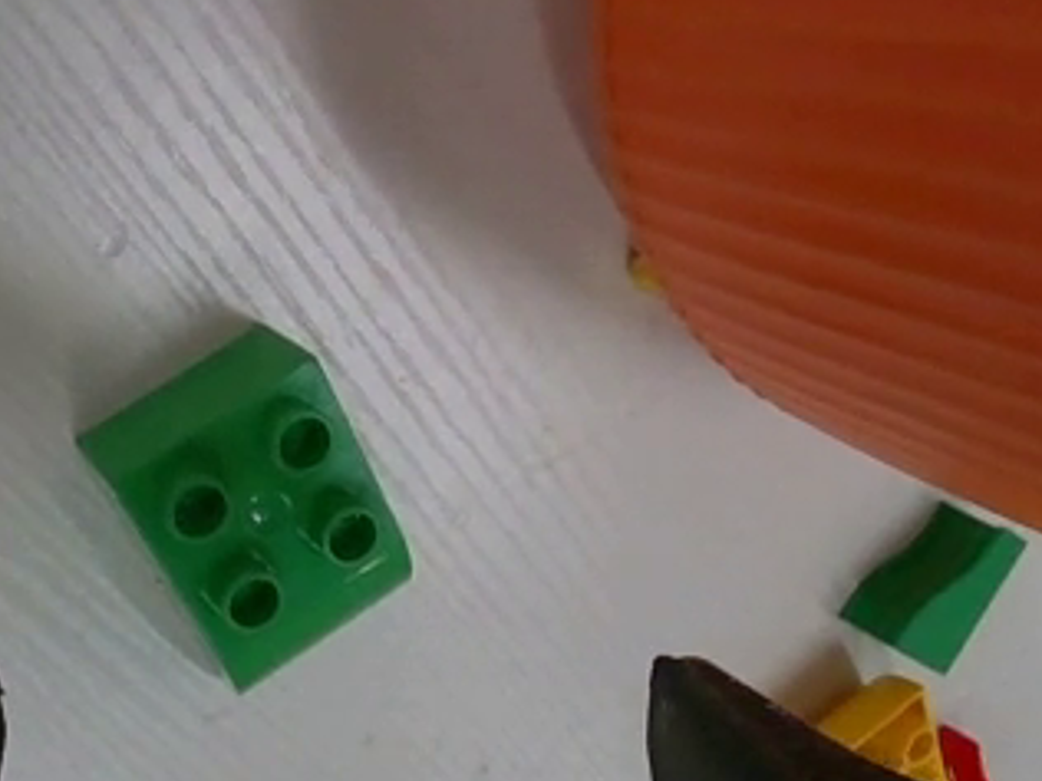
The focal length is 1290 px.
<question>To bring the orange divided bowl at (1004, 41) over to the green brick at (235, 462), does the robot need to move it down or up in the image?</question>
<answer>down</answer>
<question>Fingers open to 2 inches. Is the green brick at (235, 462) too wide for them? (yes/no)</question>
<answer>no</answer>
<question>The orange divided bowl at (1004, 41) stays put; if you carried the green brick at (235, 462) there, would you move it right or left across the image?</question>
<answer>right</answer>
<question>Relative to the green brick at (235, 462), is the orange divided bowl at (1004, 41) farther from or closer to the camera?</question>
<answer>closer</answer>
